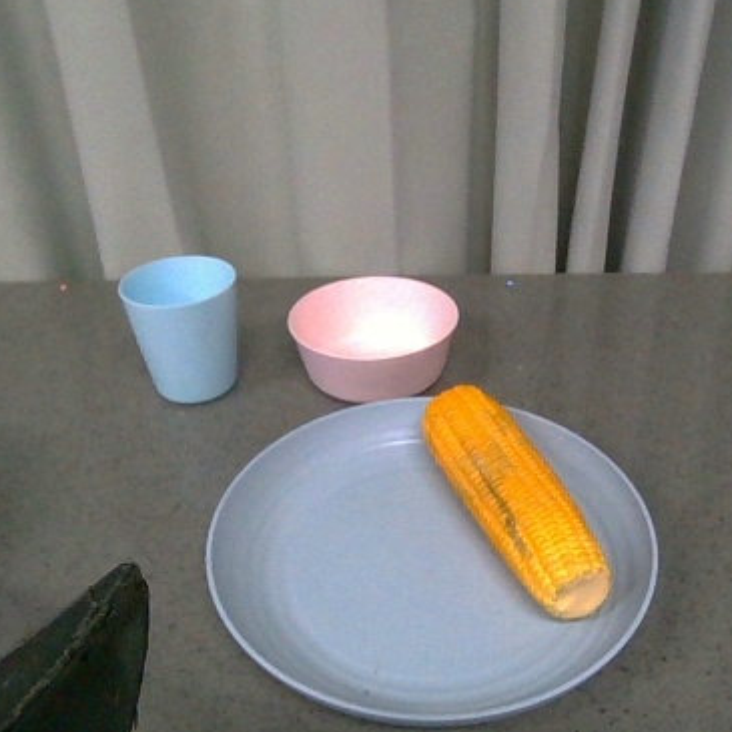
> Looking at the picture, what's the actual width of the cup at (189, 327)? In meters, please.
0.066 m
> which one closer to camera, the corn at (500, 474) or the bowl at (372, 333)?
the corn
> Figure out the length of the cup at (189, 327). In meters, please.
0.101 m
